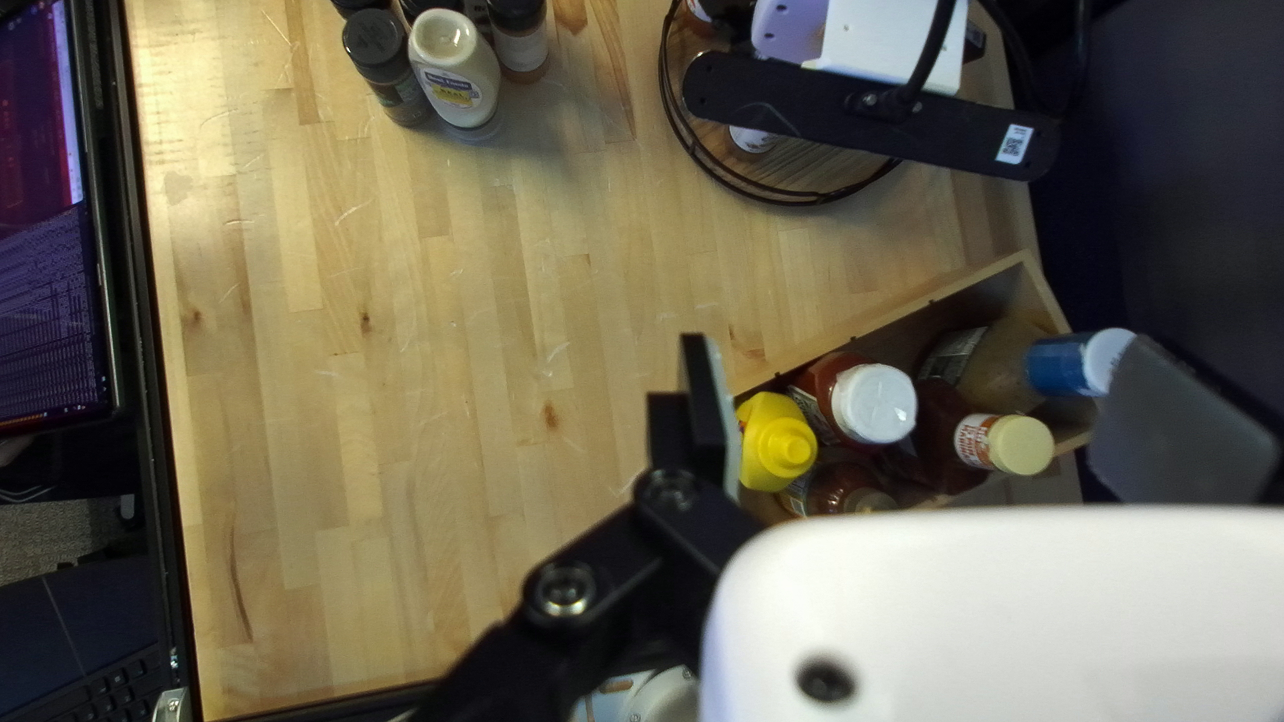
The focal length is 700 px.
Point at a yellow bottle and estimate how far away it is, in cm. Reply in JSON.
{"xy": [778, 444], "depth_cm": 45.8}
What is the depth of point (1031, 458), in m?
0.430
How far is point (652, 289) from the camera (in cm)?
60.9
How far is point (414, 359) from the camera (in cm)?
58.8
